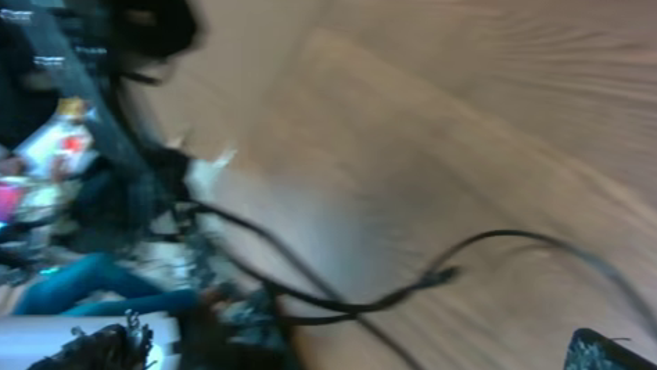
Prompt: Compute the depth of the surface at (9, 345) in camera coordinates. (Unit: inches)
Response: Roughly 15.0 inches.

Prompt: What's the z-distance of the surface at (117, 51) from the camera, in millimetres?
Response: 215 millimetres, roughly.

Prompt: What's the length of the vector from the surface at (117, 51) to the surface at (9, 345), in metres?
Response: About 0.301 metres apart.

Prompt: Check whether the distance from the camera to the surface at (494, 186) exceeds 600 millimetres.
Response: No.

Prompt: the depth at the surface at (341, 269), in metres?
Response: Around 0.573 metres.

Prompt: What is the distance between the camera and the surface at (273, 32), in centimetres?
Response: Around 92.9 centimetres.

